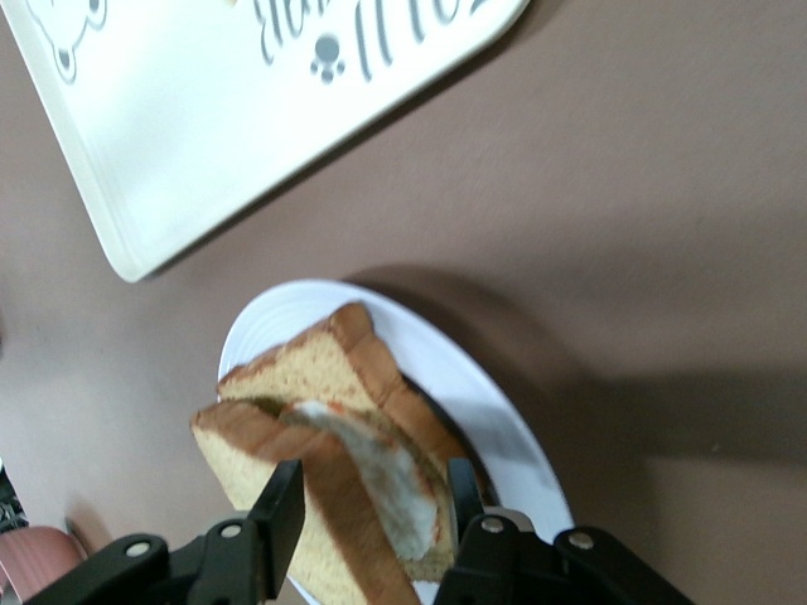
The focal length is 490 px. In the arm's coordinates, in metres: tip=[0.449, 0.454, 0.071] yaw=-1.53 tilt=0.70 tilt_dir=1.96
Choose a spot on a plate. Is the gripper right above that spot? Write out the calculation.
Plate: at (505, 441)
Where the gripper would land: (446, 422)
Error right in the picture ≈ 0.028 m
Error up in the picture ≈ 0.006 m (measured parallel to the ground, though from here the point appears below the landing spot)
Picture right, in the arm's axes = (cos(yaw), sin(yaw)) = (cos(-1.53), sin(-1.53)) = (0.041, -0.999)
Picture up, in the arm's axes = (-sin(yaw), cos(yaw)) = (0.999, 0.041)
Move = error right × picture right + error up × picture up = 0.028 × (0.041, -0.999) + 0.006 × (0.999, 0.041) = (0.007, -0.028) m
Target = tip + move = (0.449, 0.454) + (0.007, -0.028) = (0.456, 0.426) m
Distance to move = √(0.007² + (-0.028)²) = 0.029 m
Lined up (within 0.02 m)? 0.029 ≥ 0.02, so no
